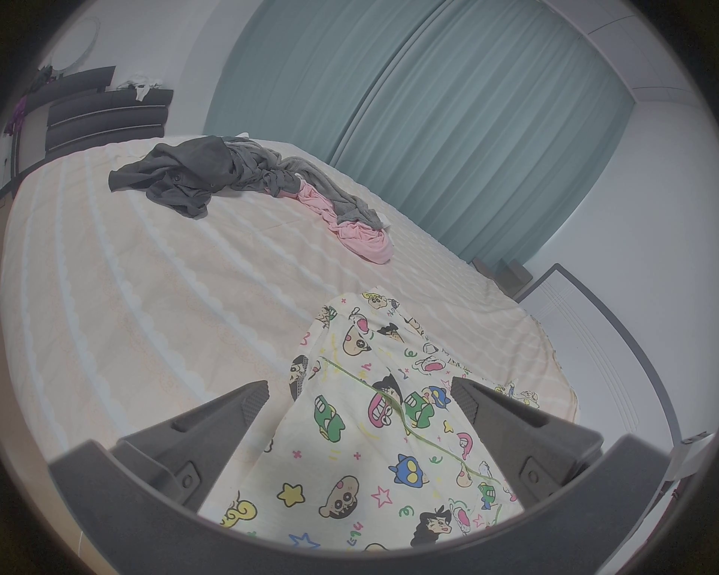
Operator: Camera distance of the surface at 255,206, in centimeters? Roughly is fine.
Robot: Estimated at 38 cm.
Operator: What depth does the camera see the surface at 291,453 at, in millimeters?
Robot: That's 128 mm.
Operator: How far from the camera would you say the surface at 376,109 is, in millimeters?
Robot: It's roughly 1035 mm from the lens.
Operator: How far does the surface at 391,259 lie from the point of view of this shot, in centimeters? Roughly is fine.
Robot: It's roughly 55 cm from the lens.
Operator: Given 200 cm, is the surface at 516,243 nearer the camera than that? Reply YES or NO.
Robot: YES.
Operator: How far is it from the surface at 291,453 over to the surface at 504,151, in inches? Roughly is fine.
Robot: ~68 in
